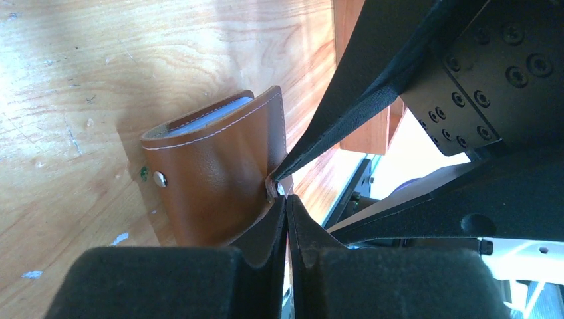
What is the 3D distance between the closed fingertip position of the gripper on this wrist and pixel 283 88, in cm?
8.0

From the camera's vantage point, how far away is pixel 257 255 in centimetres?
7.2

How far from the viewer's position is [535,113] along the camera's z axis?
75 millimetres

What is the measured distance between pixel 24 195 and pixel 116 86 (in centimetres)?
4.2

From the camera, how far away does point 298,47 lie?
20.2 cm

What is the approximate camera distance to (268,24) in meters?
0.166

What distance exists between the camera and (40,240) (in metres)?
0.085

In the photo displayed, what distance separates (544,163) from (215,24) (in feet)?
0.426

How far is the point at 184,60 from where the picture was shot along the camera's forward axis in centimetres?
12.0

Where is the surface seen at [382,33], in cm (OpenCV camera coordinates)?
(2.7, -3.6, 8.0)

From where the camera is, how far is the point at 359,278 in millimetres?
32

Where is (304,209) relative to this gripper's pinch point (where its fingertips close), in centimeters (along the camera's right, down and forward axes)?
(0.8, 0.0, -3.4)

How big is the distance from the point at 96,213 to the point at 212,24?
9.2cm

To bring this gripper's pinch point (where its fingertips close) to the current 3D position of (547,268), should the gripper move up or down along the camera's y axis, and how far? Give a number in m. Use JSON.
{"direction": "down", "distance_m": 0.068}

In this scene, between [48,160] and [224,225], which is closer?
[48,160]

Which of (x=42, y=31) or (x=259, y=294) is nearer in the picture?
(x=259, y=294)

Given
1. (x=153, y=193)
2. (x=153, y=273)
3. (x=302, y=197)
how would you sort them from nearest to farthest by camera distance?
(x=153, y=273) → (x=153, y=193) → (x=302, y=197)

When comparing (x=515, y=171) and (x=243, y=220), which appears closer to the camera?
(x=515, y=171)

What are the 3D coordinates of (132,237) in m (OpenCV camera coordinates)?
(-0.060, 0.029, 0.111)

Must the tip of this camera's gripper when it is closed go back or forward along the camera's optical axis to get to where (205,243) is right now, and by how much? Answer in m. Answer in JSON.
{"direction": "back", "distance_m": 0.028}

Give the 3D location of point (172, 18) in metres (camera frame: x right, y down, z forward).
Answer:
(-0.045, -0.056, 0.111)

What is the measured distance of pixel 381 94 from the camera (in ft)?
0.346

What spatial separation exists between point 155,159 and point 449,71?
0.106 m

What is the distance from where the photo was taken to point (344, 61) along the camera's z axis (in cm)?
9.5

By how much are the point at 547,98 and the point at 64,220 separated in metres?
0.140

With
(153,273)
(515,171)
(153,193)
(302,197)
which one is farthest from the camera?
(302,197)

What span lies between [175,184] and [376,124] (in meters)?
0.220
